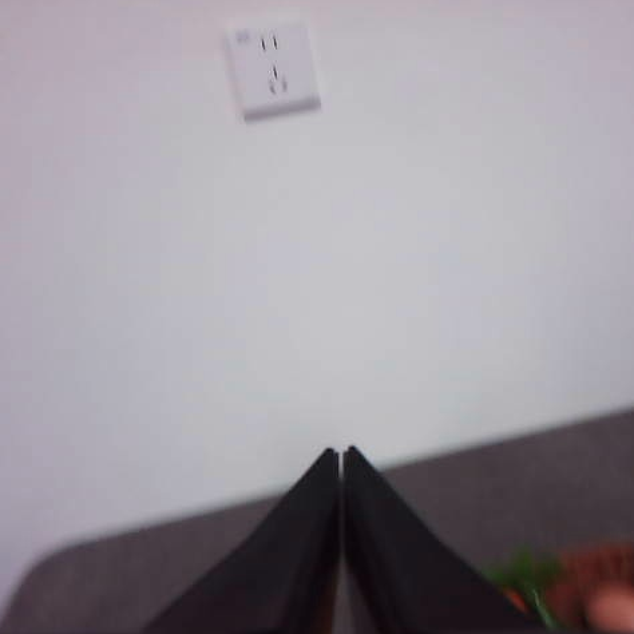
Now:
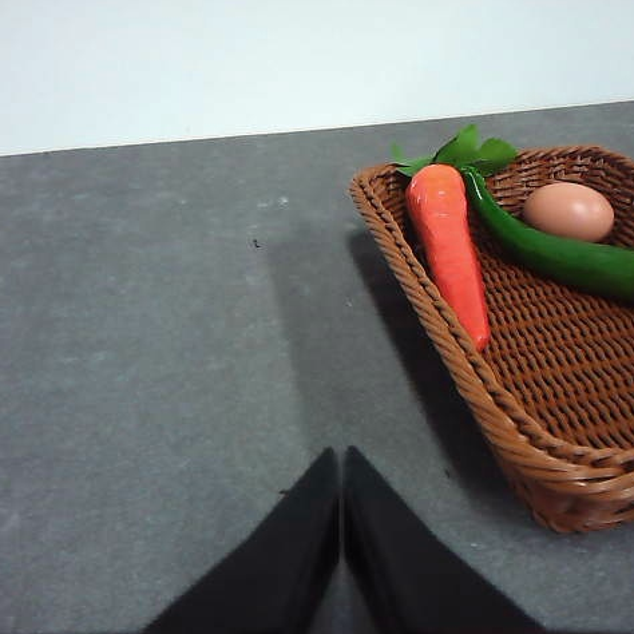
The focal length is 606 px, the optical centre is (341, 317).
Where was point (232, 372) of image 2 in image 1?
out of view
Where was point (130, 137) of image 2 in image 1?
[213, 507]
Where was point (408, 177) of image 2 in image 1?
hidden
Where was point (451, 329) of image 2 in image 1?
out of view
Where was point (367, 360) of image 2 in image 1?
out of view
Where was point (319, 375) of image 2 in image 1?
out of view
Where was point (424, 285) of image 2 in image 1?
out of view
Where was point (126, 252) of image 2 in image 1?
out of view
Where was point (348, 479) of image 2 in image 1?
on the gripper
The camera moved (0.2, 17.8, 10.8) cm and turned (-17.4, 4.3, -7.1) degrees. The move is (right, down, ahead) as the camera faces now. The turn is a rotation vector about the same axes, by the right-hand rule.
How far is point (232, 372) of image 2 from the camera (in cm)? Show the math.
Same point in image 1: out of view, so can't triangulate
Depth ≈ 34.2 cm
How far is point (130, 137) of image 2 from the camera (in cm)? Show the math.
Same point in image 1: (213, 507)
Lens distortion: small
Without the rotation = (213, 507) rotated by (17.4, -4.3, 7.1) degrees = (160, 300)
Parallax in y = 300 − 137 = 163 px
Pixels from centre = 300 − 317 = -17 px
Depth = (focal length × move down − pixels from centre × move ahead) ÷ parallax = (606 × 17.8 − (-17) × 10.8) ÷ 163 = (10786.8 − (-183.6)) ÷ 163 = 10970.4 ÷ 163 = 67.3 cm
